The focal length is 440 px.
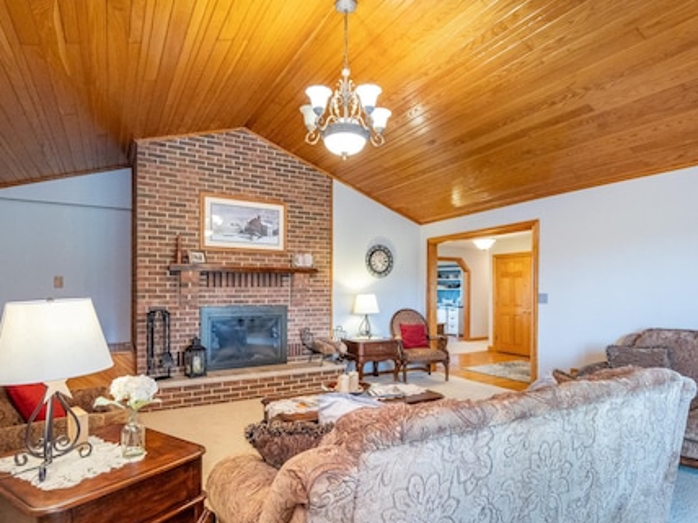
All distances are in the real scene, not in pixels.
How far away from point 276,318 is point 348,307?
1122 millimetres

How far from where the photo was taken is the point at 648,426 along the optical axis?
1739 mm

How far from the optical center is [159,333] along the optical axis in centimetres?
485

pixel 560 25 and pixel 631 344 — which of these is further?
pixel 631 344

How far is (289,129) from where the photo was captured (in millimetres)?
5073

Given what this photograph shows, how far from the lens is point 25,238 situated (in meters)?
5.27

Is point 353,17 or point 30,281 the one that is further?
point 30,281

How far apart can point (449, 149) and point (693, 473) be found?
3.39m

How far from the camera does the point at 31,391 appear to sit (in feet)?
7.24

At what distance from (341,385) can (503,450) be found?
86.6 inches

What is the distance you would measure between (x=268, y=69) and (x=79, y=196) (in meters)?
3.20

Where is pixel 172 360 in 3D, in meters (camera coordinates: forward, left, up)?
(4.76, 1.92, -1.10)

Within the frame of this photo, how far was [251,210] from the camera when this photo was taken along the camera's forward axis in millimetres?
5449

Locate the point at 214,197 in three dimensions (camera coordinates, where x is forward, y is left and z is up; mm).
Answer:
(5215, 1551, 712)

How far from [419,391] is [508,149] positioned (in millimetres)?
2450

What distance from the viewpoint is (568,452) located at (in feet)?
4.78

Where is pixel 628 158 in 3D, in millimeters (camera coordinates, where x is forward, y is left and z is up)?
(3858, -2482, 893)

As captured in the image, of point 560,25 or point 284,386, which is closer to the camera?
point 560,25

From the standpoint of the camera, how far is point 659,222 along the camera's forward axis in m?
3.91

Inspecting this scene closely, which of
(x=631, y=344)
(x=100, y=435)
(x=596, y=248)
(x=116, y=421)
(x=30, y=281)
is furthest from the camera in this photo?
(x=30, y=281)

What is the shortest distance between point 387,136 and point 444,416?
12.6 ft

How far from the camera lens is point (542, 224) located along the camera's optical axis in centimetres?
497

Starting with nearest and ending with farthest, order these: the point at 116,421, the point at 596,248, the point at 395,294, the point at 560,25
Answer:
the point at 116,421 < the point at 560,25 < the point at 596,248 < the point at 395,294
